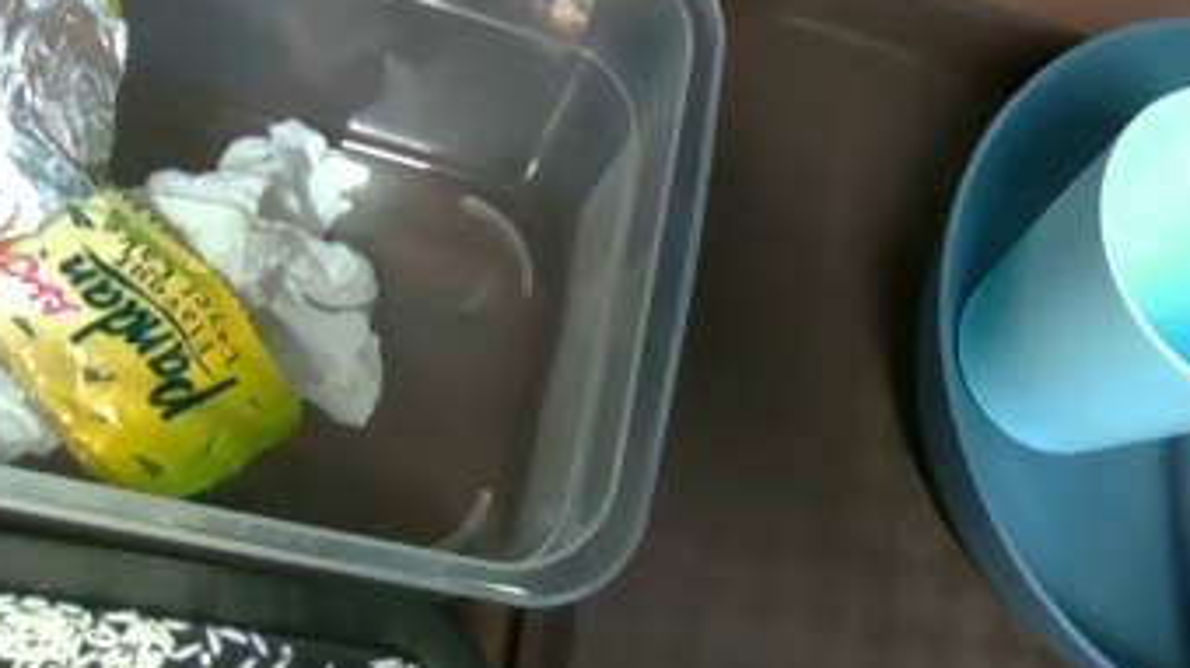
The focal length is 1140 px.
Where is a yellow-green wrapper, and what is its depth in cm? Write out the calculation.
Pixel: (127, 344)
Edge pixels: (24, 231), (239, 466)
Apparent size = √((239 − 24)² + (466 − 231)²) = 319 px
True size ≈ 6.4 cm
Distance = focal length × true size / apparent size = 1140 × 6.4 / 319 = 22.9 cm
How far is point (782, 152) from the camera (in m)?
0.326
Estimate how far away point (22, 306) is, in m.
0.239
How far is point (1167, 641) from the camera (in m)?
0.317
